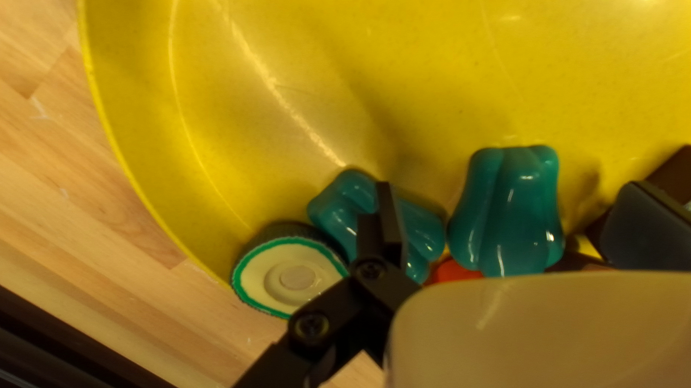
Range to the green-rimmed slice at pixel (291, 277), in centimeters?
17.1
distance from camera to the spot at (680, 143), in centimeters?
14.7
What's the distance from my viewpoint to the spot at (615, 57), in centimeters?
13.0
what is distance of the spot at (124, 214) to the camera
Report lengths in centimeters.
18.7
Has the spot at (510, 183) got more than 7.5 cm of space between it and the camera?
Yes
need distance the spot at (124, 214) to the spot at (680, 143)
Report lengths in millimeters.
242
